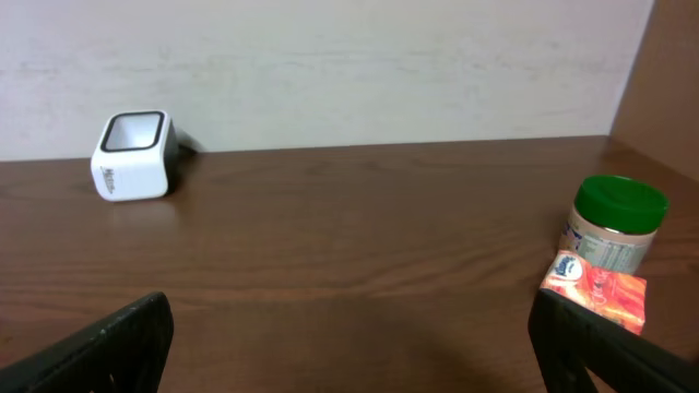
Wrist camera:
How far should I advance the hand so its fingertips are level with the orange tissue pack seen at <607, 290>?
The orange tissue pack seen at <607, 290>: 16.4 centimetres.

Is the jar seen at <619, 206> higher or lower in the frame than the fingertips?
In the frame, the jar seen at <619, 206> appears higher than the fingertips.

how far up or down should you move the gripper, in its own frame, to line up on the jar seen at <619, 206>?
Move 6.4 centimetres down.

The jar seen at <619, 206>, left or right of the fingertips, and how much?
I'd say 23.5 centimetres right.

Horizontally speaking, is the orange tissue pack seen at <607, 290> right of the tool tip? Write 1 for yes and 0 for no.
1

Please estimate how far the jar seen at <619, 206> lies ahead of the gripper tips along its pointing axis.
Looks like 20.1 centimetres.

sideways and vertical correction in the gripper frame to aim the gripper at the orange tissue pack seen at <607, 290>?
Move 21.8 centimetres right and 12.4 centimetres down.

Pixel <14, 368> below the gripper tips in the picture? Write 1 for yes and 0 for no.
1.

